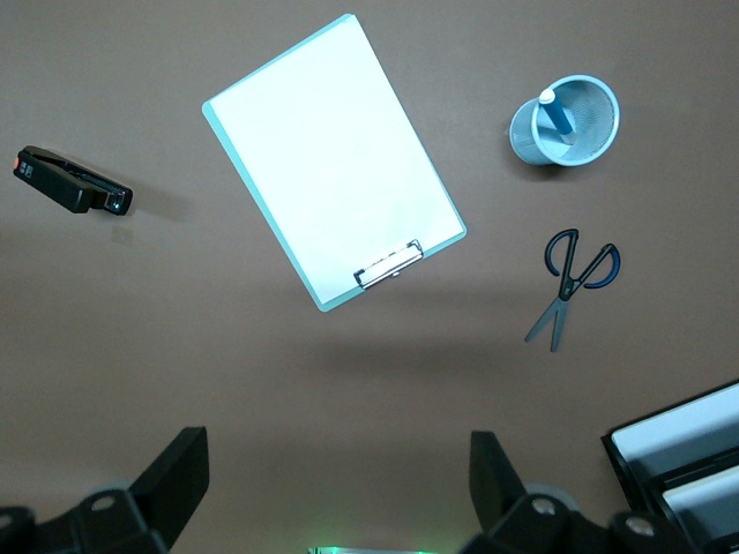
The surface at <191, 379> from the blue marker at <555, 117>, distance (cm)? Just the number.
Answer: 57.4
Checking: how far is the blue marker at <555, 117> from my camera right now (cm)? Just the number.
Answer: 47.6
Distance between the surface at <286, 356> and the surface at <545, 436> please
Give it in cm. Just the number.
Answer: 37.8
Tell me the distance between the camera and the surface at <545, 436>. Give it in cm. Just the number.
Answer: 62.2
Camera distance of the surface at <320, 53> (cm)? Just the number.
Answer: 54.5
